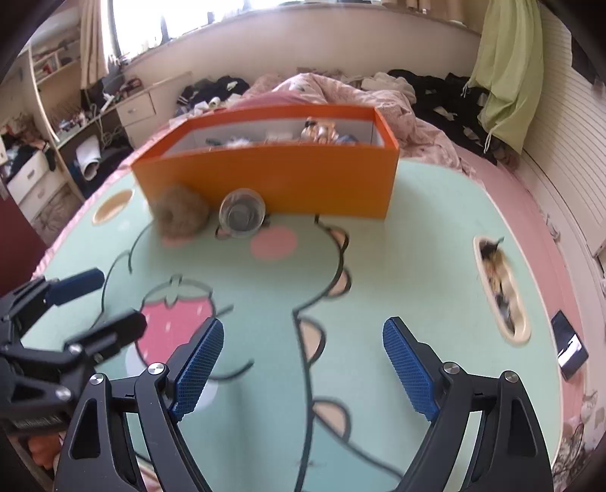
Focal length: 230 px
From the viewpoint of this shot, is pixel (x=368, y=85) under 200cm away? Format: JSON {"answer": true}
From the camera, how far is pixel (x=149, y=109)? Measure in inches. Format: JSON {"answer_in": 40.9}
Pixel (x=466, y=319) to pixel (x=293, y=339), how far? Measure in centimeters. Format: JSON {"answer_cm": 12.1}
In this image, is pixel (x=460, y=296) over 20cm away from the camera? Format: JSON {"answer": false}
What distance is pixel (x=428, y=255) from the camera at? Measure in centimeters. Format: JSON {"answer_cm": 16.8}
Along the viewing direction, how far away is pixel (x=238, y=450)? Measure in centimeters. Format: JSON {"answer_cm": 9.3}
